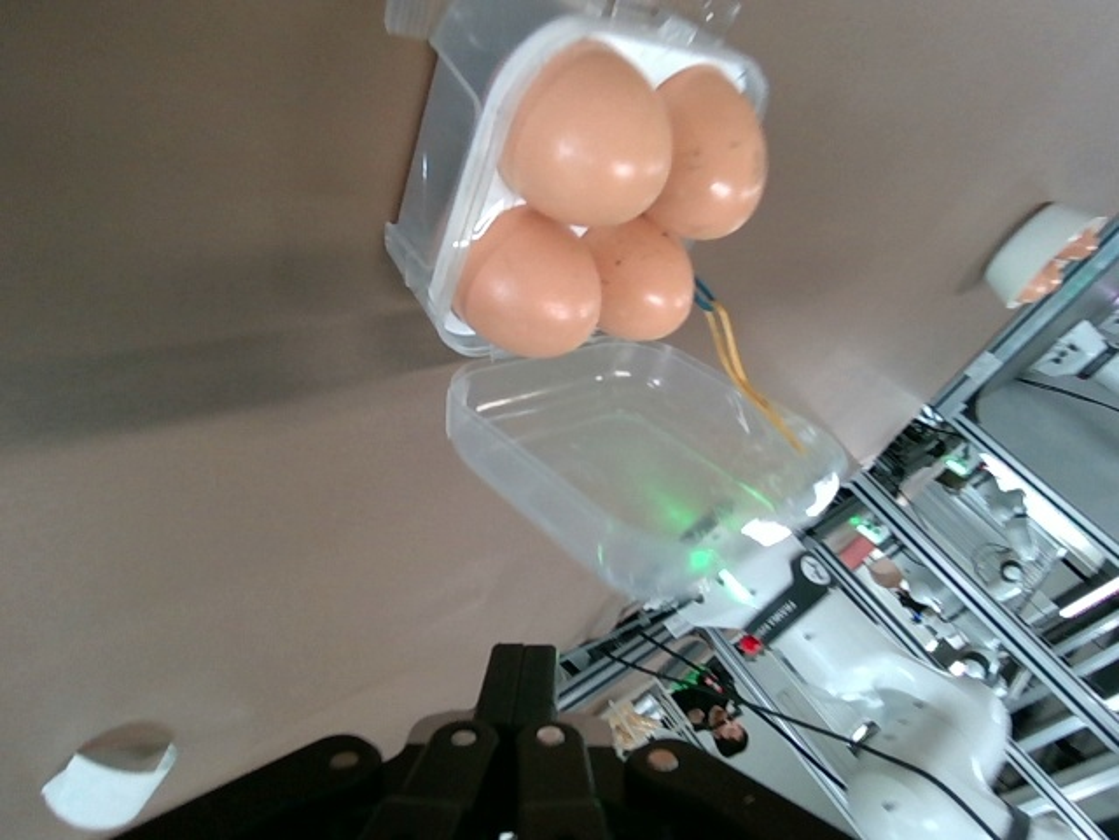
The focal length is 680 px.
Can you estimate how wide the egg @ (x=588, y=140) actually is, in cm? 4.0 centimetres
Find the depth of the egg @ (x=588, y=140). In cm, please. 15.6 centimetres
